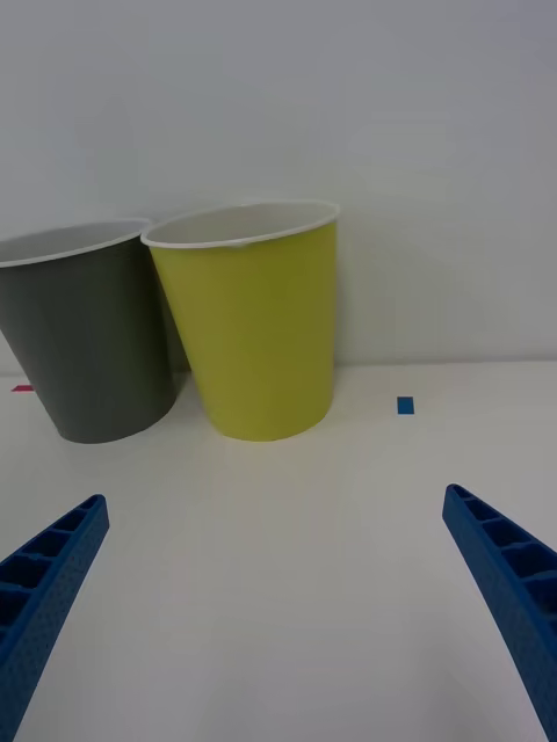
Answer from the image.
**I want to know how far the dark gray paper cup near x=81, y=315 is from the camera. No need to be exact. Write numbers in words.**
four hundred sixty-seven millimetres

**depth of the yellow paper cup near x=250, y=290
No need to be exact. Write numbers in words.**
four hundred fourteen millimetres

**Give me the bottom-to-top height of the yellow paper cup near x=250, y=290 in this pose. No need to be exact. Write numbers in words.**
two hundred twenty-seven millimetres

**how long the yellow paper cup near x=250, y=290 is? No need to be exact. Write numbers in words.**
two hundred seventy-nine millimetres

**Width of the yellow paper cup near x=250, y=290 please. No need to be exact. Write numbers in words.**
one hundred sixty-nine millimetres

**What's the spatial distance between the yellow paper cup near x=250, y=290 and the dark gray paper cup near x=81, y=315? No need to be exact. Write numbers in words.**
one hundred eighty-four millimetres

